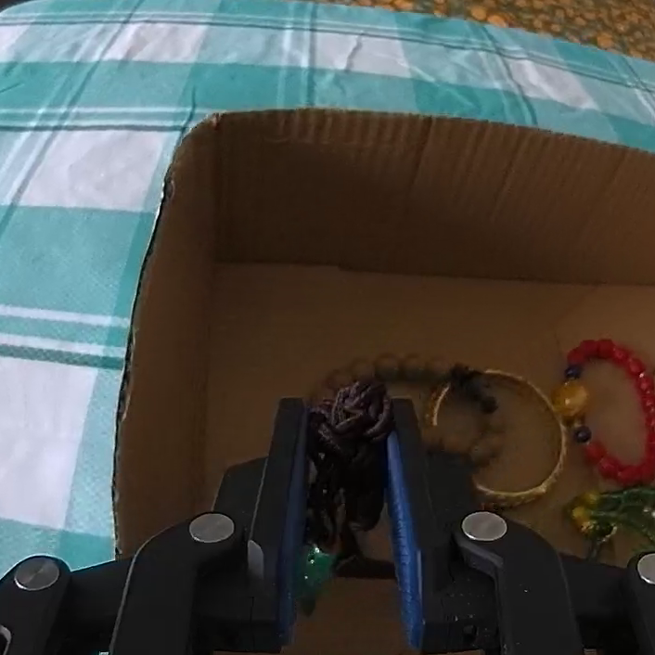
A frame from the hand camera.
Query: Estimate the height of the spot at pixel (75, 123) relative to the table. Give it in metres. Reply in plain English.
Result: The spot at pixel (75, 123) is 0.000 m above the table.
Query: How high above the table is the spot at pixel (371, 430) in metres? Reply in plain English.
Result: Measured up from the table, the spot at pixel (371, 430) is at 0.112 m.
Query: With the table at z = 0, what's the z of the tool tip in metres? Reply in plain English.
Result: The tool tip's height over the table is 0.096 m.
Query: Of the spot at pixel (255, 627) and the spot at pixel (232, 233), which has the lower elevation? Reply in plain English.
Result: Of the spot at pixel (255, 627) and the spot at pixel (232, 233), the spot at pixel (232, 233) is lower.
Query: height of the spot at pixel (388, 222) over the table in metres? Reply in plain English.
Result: Relative to the table, the height of the spot at pixel (388, 222) is 0.040 m.
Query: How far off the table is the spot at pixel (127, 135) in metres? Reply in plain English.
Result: Measured up from the table, the spot at pixel (127, 135) is at 0.000 m.
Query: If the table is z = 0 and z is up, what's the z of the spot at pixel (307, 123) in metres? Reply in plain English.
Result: Measured up from the table, the spot at pixel (307, 123) is at 0.091 m.
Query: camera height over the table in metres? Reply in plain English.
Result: The camera is 0.216 m above the table.
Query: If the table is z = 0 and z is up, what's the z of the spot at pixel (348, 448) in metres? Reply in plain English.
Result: The spot at pixel (348, 448) is 0.108 m above the table.
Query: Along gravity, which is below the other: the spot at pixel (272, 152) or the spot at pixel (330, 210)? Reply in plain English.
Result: Of the spot at pixel (272, 152) and the spot at pixel (330, 210), the spot at pixel (330, 210) is lower.
